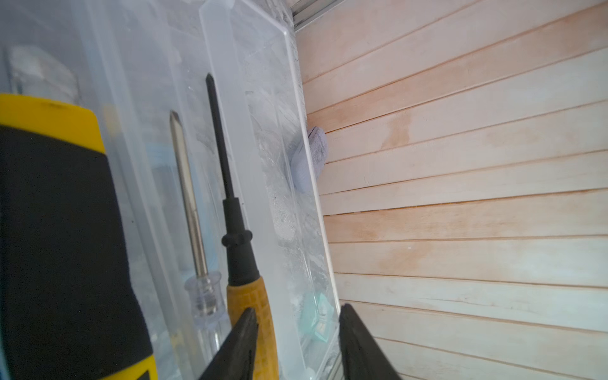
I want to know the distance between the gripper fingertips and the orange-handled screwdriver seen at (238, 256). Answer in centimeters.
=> about 4.0 cm
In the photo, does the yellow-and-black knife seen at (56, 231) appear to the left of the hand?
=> yes
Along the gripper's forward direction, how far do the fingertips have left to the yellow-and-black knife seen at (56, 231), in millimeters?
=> about 6 mm
